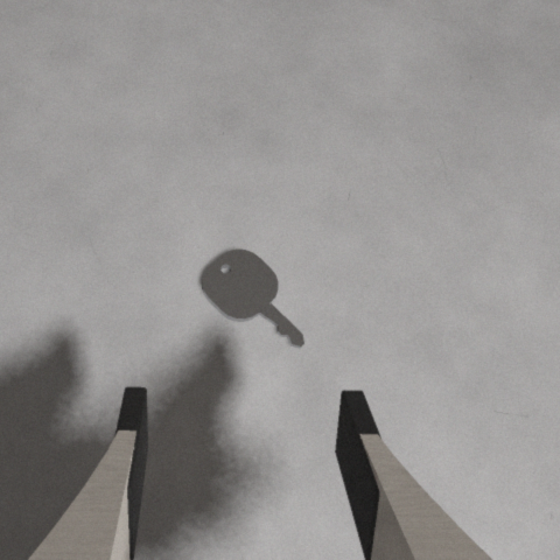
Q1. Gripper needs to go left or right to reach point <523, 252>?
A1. right

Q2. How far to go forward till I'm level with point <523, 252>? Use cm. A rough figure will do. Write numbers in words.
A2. thirteen centimetres

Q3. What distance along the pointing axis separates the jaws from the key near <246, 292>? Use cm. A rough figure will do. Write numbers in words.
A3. ten centimetres

